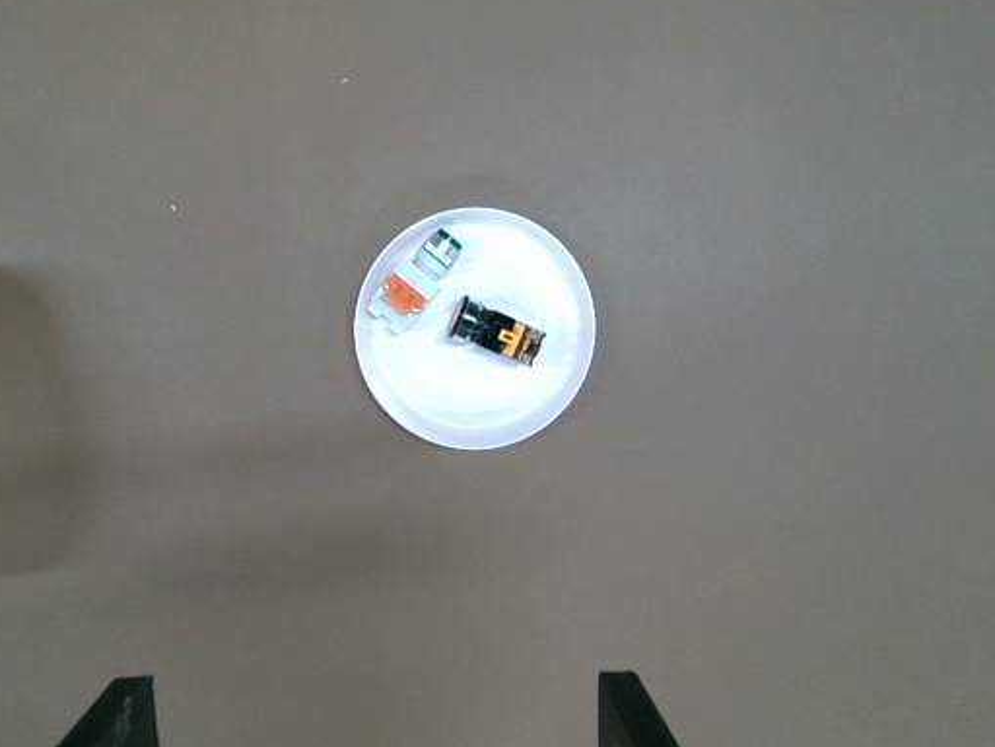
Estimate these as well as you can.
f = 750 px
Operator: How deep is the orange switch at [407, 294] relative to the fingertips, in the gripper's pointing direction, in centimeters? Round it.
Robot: 42 cm
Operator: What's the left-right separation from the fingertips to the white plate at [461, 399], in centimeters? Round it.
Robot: 4 cm to the right
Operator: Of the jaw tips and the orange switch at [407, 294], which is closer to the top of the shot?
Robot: the orange switch at [407, 294]
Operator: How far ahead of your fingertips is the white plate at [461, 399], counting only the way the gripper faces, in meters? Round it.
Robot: 0.44 m
